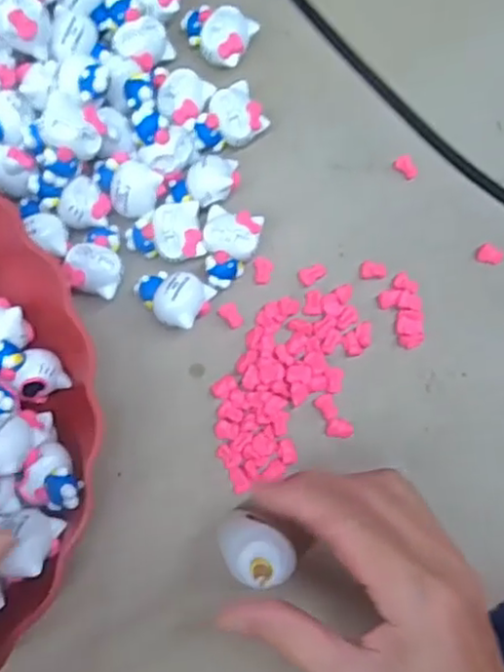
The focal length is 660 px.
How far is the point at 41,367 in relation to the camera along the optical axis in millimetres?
279

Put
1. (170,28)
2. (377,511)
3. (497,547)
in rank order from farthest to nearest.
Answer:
(170,28) → (497,547) → (377,511)

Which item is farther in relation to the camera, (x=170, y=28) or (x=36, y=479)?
(x=170, y=28)

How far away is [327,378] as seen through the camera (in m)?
0.307

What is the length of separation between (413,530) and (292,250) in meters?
0.146

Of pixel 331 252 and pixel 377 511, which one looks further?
pixel 331 252

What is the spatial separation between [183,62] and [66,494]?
21.4 centimetres

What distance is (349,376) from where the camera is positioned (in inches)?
12.23

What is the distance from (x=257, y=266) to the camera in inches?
12.44

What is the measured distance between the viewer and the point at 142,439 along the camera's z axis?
0.304m

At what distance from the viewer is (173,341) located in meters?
0.312

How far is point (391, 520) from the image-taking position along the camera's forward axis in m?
0.243

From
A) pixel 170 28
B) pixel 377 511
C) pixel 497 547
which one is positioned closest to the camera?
pixel 377 511

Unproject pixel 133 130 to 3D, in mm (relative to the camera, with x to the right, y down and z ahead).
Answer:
(-54, -92, 307)

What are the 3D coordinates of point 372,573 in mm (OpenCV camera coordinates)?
(43, 85, 229)

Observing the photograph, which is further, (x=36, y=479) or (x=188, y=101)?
(x=188, y=101)

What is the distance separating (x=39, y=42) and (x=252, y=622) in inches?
10.47

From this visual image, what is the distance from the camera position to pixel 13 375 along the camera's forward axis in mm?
277

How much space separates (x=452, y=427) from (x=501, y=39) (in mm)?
204

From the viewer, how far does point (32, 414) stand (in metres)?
0.281

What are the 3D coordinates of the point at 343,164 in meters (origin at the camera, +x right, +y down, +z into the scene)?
(0.046, -0.085, 0.333)

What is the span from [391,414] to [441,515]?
52mm

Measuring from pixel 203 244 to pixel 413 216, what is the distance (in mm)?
105
